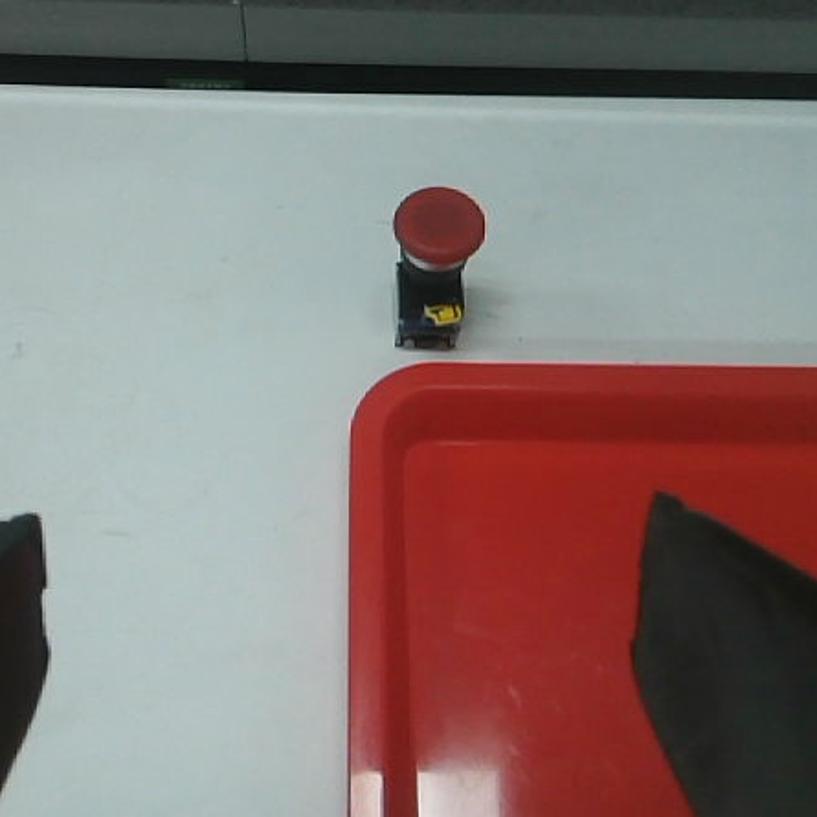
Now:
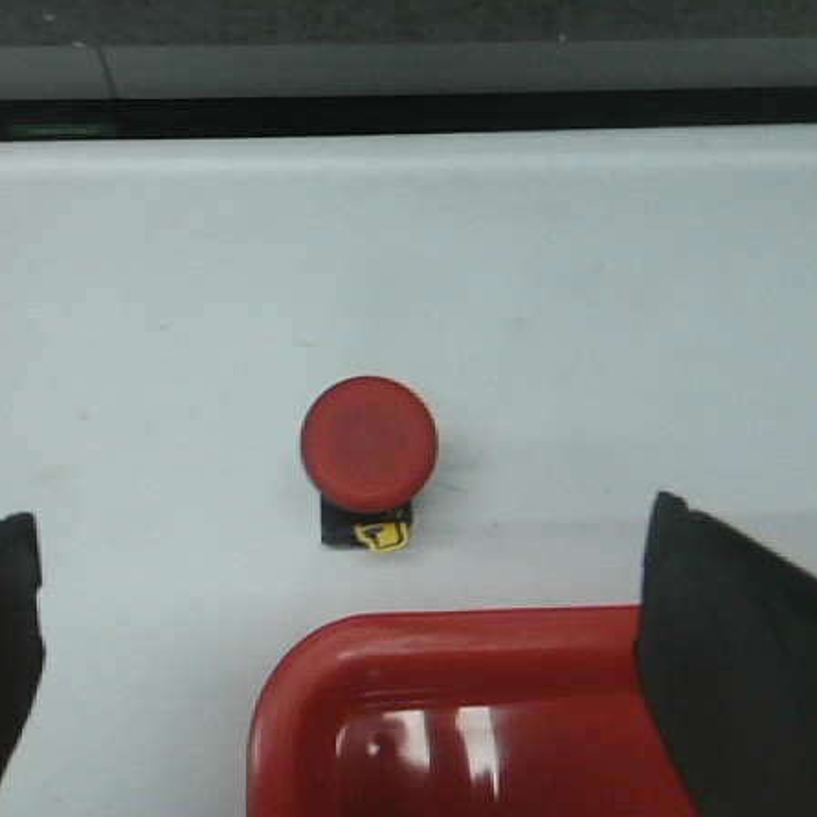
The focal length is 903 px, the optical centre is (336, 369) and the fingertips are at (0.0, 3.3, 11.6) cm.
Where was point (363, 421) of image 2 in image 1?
[436, 209]
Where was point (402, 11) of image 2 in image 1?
out of view
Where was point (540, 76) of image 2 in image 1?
[553, 46]
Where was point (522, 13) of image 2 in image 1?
out of view
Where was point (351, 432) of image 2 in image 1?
[428, 215]
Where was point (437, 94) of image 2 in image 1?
[478, 61]
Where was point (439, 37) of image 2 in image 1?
[483, 7]
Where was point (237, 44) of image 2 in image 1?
[344, 8]
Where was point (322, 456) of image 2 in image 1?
[407, 228]
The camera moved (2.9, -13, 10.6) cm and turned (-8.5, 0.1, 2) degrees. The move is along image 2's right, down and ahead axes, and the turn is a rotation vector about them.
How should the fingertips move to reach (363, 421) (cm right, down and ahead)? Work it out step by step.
Same point in image 1: (436, 209)
Lens distortion: small
With the camera's turn undone = (436, 209) rotated by (8.5, -0.1, -2) degrees = (430, 63)
Disparity in y = 63 − 421 = -358 px
Pixels from centre = 63 − 369 = -306 px
Depth = (focal length × move down − pixels from centre × move ahead) / disparity = (903 × (-13) − (-306) × 10.6) / (-358) = (-11739 − (-3243.6)) / (-358) = -8495.4 / (-358) = 23.7 cm
Right of the camera = (x − centre x) × depth / focal length = (363 − 336) × 23.7 / 903 = 0.7 cm
Down from the camera = (y − centre y) × depth / focal length = (421 − 369) × 23.7 / 903 = 1.4 cm
Offset = (right, down, depth) − fingertips = (0.7, 1.4, 23.7) − (0.0, 3.3, 11.6) = (0.7, -1.9, 12.1) cm
If I closed now, would that point be between the fingertips? no
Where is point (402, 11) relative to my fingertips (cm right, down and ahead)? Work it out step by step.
Same point in image 1: out of view, so can't triangulate
Depth ≈ 29.0 cm
Right of the camera = (x − centre x) × depth / focal length = (402 − 336) × 29.0 / 903 = 2.1 cm
Down from the camera = (y − centre y) × depth / focal length = (11 − 369) × 29.0 / 903 = -11.5 cm
Offset = (right, down, depth) − fingertips = (2.1, -11.5, 29.0) − (0.0, 3.3, 11.6) = (2.1, -14.8, 17.4) cm
If I closed now, would that point be between the fingertips? no
